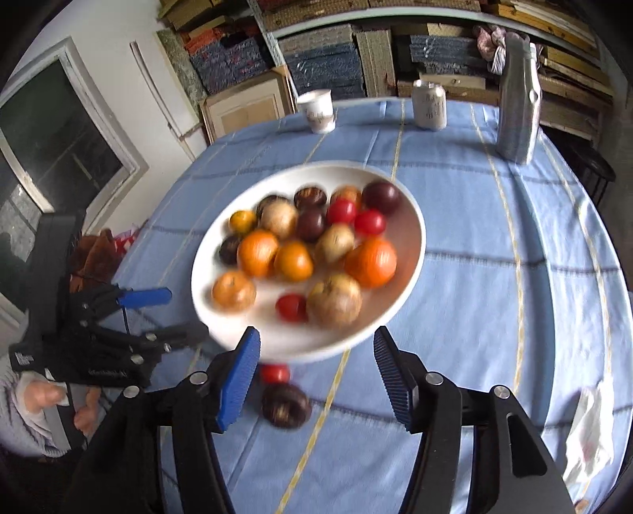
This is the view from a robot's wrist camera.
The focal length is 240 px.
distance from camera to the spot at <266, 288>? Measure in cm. approx. 25.2 cm
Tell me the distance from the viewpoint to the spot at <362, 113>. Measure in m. approx. 0.463 m
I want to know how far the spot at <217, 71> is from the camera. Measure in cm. approx. 107.6 cm
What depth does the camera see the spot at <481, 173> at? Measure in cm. approx. 27.4 cm
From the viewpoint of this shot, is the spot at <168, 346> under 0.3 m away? yes
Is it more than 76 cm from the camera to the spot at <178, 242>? no
